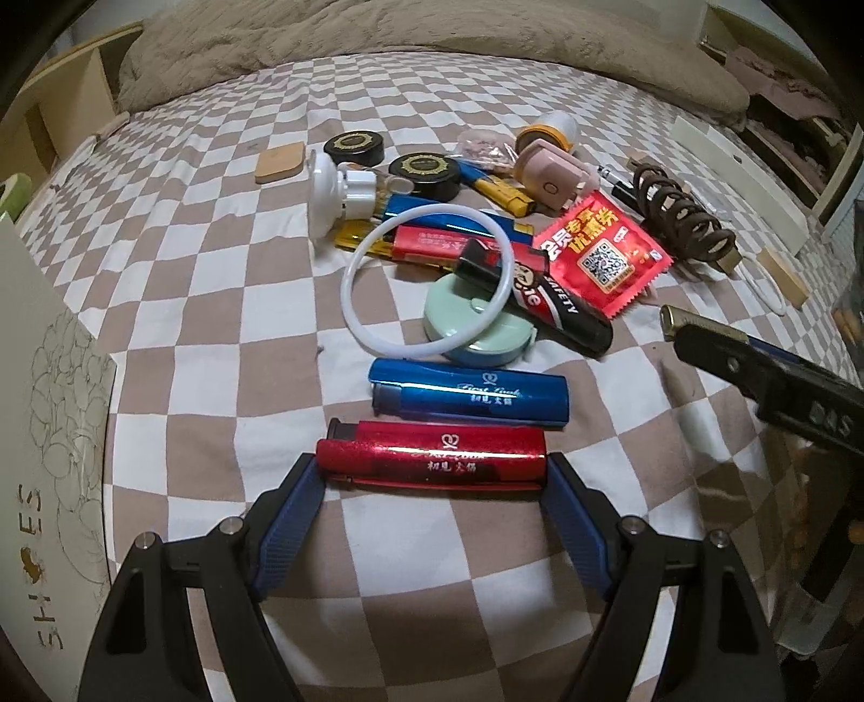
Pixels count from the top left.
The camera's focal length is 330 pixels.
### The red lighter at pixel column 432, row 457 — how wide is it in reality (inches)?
Roughly 0.9 in.

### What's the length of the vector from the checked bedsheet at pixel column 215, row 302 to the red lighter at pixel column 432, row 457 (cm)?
roughly 14.1 cm

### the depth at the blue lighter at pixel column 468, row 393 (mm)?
Close to 125 mm.

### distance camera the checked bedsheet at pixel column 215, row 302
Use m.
Its depth is about 0.151 m.

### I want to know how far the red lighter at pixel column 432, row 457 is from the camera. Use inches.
I'd say 4.2 in.

